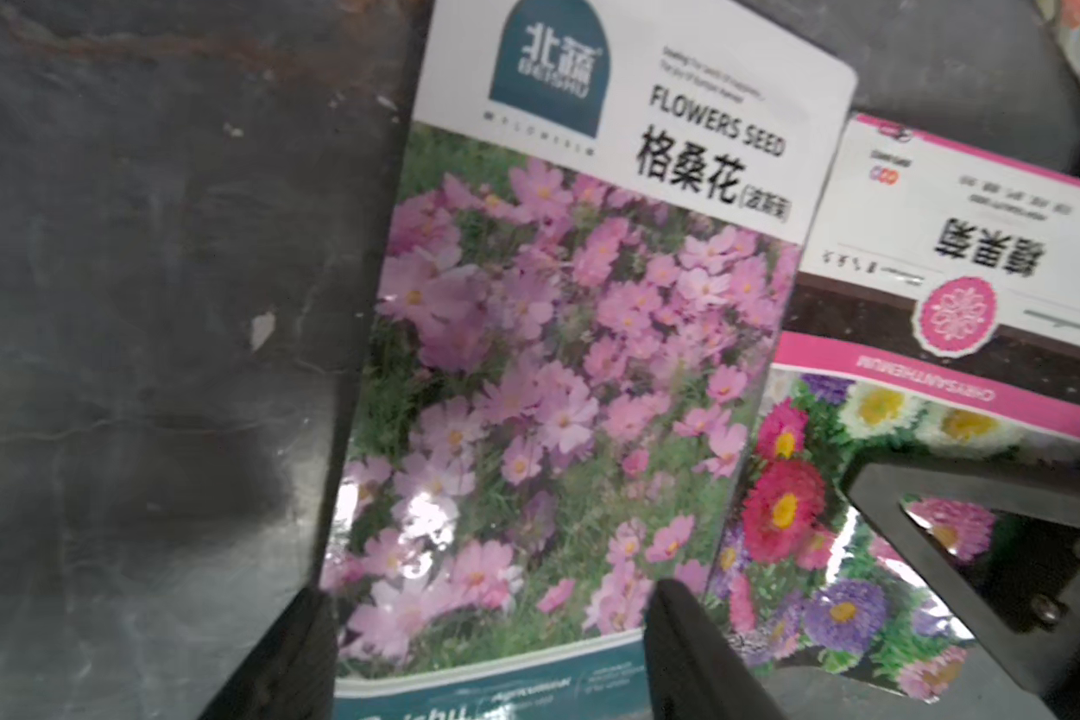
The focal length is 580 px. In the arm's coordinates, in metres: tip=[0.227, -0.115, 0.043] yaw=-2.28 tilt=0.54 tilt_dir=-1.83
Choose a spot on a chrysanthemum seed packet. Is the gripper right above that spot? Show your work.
Chrysanthemum seed packet: pixel (940, 295)
Going straight down, the gripper lands at: (421, 530)
Gap right in the picture ≈ 0.151 m
Gap up in the picture ≈ 0.032 m
Picture right, in the arm's axes = (cos(yaw), sin(yaw)) = (cos(-2.28), sin(-2.28)) = (-0.651, -0.759)
Picture up, in the arm's axes = (-sin(yaw), cos(yaw)) = (0.759, -0.651)
Move = gap right × picture right + gap up × picture up = 0.151 × (-0.651, -0.759) + 0.032 × (0.759, -0.651) = (-0.074, -0.135) m
Goal = tip + move = (0.227, -0.115) + (-0.074, -0.135) = (0.153, -0.250) m
Distance to move = √((-0.074)² + (-0.135)²) = 0.154 m
Lined up (within 0.02 m)? 0.154 ≥ 0.02, so no
